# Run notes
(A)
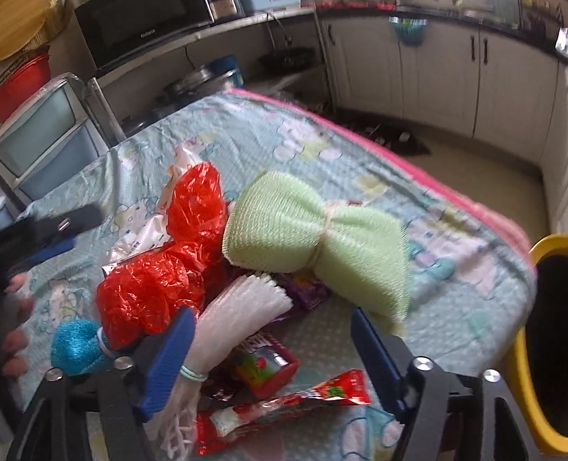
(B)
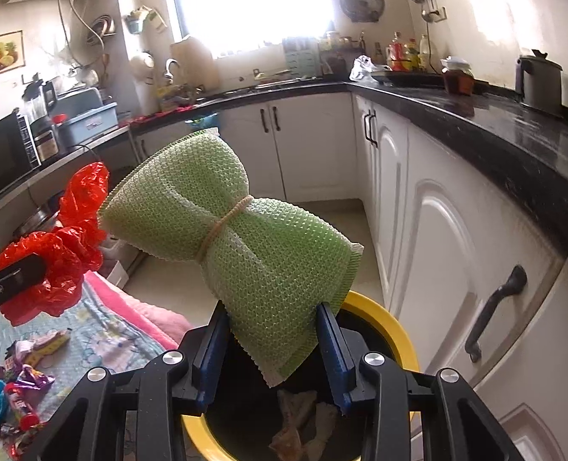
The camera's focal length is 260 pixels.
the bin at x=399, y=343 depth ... 26 cm
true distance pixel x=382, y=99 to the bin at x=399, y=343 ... 46 cm
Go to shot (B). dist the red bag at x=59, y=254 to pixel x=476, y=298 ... 37 cm
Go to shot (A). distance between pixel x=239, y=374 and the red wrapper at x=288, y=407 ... 4 cm
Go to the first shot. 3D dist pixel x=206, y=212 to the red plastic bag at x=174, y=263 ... 4 cm
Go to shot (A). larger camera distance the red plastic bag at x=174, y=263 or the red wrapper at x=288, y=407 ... the red plastic bag
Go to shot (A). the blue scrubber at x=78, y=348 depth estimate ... 15 cm
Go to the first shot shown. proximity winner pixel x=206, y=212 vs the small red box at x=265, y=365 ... the small red box at x=265, y=365
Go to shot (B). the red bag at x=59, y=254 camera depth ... 12 cm
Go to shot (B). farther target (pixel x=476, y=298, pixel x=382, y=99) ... pixel x=382, y=99
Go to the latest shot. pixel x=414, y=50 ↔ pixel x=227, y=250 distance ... 156 cm
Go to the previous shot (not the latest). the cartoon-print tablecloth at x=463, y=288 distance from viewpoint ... 16 cm
